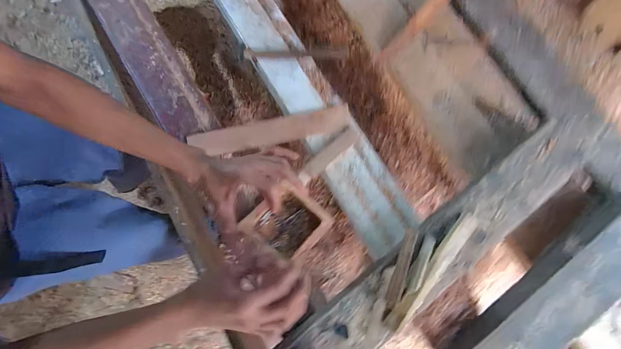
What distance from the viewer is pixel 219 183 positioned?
0.400m

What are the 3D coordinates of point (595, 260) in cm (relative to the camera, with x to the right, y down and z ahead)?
(57.8, 17.4, 58.7)

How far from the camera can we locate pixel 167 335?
1.115 feet

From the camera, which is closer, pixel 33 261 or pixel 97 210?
pixel 33 261

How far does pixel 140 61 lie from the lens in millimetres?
754

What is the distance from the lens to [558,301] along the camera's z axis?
55.9cm

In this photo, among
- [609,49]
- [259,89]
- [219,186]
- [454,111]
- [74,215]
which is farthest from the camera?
[609,49]

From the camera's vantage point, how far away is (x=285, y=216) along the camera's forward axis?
16.70 inches

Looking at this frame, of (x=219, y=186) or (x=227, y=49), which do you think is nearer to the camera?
(x=219, y=186)

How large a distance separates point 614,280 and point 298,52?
2.791 ft

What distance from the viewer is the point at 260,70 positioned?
2.503ft

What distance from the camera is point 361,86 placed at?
3.805 ft

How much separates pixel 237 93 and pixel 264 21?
43.8 cm

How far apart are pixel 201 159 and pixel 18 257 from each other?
301 mm

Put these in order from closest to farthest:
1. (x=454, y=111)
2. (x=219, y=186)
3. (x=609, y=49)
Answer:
(x=219, y=186)
(x=454, y=111)
(x=609, y=49)

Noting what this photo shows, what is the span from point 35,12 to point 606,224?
237.4cm

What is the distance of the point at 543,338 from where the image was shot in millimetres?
540

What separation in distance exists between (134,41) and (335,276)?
96.6 centimetres

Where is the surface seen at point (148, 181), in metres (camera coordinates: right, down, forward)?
(-0.723, 0.033, 1.295)

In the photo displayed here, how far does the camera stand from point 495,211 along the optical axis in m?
0.594

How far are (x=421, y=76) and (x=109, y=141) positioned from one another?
0.689 m

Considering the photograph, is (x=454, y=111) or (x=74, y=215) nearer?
(x=74, y=215)

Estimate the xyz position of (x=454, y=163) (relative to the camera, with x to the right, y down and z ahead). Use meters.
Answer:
(0.565, -0.042, 1.134)
